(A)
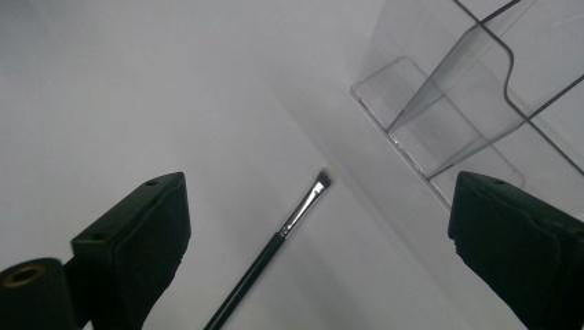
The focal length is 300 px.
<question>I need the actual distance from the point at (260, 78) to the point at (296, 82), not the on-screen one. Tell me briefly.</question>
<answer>About 2.7 cm apart.</answer>
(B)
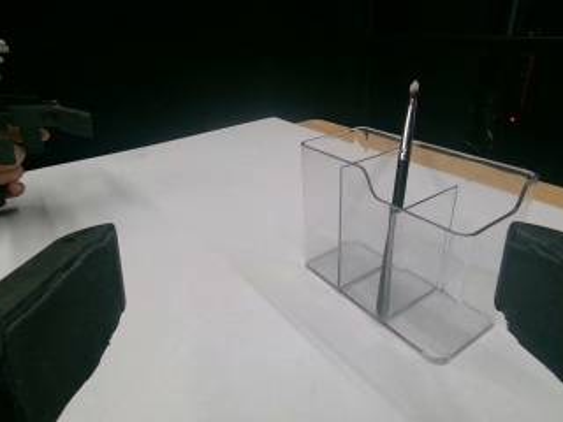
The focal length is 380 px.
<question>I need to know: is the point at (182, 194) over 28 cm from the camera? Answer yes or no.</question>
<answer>Yes.</answer>
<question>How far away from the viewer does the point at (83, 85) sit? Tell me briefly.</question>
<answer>84.8 cm.</answer>
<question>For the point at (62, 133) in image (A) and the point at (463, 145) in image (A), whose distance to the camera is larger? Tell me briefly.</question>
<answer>The point at (62, 133) in image (A) is further away.</answer>
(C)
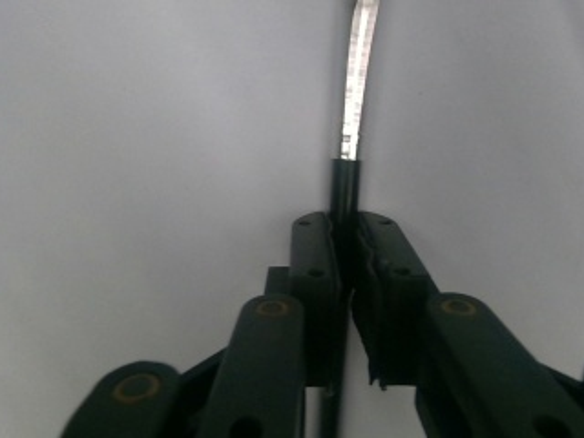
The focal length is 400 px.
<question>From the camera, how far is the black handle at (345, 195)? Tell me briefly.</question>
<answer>I'd say 10.6 cm.</answer>
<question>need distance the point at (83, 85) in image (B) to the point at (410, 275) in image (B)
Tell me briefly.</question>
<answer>Looks like 88.0 cm.</answer>
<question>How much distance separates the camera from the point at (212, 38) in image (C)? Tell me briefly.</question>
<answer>The point at (212, 38) in image (C) sits about 10.0 cm away.</answer>
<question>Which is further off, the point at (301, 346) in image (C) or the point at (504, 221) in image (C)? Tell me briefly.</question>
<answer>The point at (504, 221) in image (C) is the farther one.</answer>
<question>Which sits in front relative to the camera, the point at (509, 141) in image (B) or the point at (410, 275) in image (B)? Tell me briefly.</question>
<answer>the point at (410, 275) in image (B)</answer>
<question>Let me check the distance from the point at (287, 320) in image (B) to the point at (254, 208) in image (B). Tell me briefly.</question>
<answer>Just about 16.8 cm.</answer>
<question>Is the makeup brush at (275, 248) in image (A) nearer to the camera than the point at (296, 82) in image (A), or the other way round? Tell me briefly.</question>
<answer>The makeup brush at (275, 248) in image (A), I think.</answer>
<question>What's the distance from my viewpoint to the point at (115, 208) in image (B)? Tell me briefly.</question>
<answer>The point at (115, 208) in image (B) sits about 41.3 cm away.</answer>
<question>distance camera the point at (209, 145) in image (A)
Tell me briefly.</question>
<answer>It's about 20.1 cm away.</answer>
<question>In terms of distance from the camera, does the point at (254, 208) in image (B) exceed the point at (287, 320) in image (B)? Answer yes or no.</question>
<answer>Yes.</answer>
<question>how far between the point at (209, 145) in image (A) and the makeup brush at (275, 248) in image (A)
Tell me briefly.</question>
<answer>8.1 cm or so.</answer>
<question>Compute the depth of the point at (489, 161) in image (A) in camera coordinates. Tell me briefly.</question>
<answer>14.3 cm or so.</answer>
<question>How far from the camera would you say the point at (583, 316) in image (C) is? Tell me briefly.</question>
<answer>Close to 11.1 cm.</answer>
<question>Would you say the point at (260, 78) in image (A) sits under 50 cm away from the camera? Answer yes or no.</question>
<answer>Yes.</answer>
